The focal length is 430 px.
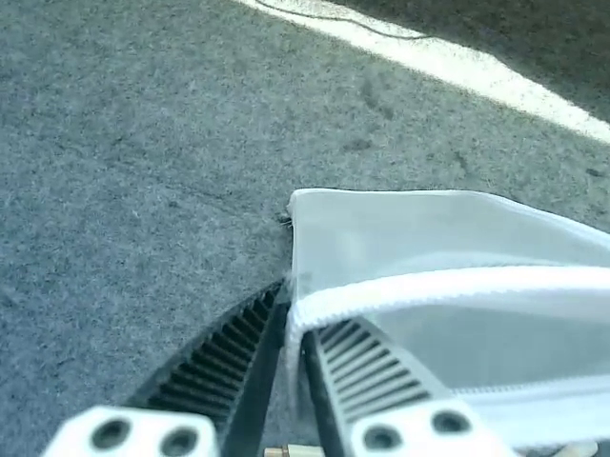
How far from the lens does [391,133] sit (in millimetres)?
317

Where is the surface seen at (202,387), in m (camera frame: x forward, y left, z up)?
(0.087, 0.021, -0.032)

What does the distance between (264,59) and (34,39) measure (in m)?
0.173

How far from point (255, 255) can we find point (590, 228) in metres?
0.227

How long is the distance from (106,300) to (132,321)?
0.022 metres

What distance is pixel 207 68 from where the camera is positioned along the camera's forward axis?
0.325 metres

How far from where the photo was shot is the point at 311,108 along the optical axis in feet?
1.048

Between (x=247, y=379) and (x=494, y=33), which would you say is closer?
(x=247, y=379)

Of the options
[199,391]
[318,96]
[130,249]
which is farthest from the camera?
[318,96]

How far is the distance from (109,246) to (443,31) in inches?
11.88

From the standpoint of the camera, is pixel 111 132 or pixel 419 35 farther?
pixel 419 35

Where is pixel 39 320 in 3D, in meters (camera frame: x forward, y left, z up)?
(0.262, 0.162, -0.055)

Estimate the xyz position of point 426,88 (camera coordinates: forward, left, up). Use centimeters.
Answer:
(33.2, -9.2, 10.9)

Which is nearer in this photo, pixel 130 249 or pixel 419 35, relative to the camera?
pixel 130 249

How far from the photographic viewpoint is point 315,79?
0.328 m

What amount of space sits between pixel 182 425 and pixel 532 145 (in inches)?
12.83

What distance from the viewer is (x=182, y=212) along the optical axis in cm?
28.8

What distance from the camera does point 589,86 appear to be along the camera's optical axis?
342mm

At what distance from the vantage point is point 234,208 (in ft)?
0.955

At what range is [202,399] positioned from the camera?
84mm

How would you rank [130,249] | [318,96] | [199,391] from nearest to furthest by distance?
[199,391] < [130,249] < [318,96]

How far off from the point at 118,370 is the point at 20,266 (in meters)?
0.093

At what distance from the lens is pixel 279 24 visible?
1.122ft
